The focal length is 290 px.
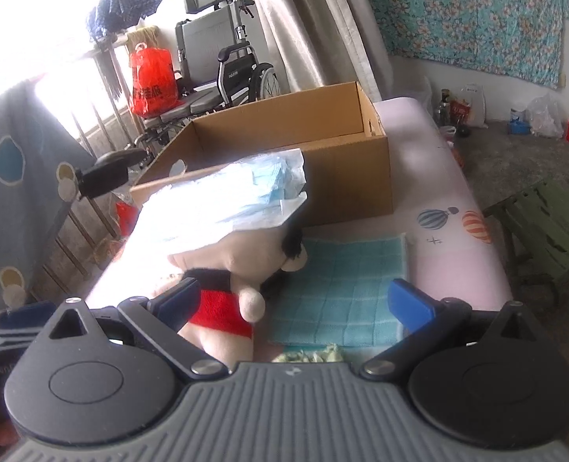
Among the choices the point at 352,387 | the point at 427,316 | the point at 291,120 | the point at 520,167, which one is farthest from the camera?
the point at 520,167

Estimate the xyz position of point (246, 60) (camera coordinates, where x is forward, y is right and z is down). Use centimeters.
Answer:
(148.7, -22.7, -98.1)

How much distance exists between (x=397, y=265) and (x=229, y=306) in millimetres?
194

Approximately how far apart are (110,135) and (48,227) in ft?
2.620

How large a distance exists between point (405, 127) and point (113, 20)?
65.66 inches

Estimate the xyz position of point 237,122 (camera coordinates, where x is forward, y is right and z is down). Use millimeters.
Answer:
(655, -113, -256)

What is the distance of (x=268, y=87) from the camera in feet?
5.359

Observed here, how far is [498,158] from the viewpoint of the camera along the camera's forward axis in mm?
1383

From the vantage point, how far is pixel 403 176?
1.551 feet

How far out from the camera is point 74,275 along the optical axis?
1423 millimetres

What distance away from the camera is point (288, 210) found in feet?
0.913

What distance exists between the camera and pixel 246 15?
1.520 metres

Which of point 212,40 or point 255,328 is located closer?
point 255,328

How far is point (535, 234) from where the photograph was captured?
1.734 feet

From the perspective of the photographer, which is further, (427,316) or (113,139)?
(113,139)

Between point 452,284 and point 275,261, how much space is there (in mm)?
204

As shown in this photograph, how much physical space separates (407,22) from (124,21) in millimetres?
1699

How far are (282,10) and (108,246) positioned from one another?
53.71 inches

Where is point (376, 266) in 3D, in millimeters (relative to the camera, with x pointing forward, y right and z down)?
(337, 109, 43)

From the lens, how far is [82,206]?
4.952 feet

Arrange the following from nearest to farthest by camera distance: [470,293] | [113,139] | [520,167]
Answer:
[470,293] < [520,167] < [113,139]

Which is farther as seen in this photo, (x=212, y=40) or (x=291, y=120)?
(x=212, y=40)

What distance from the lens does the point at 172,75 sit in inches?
54.10
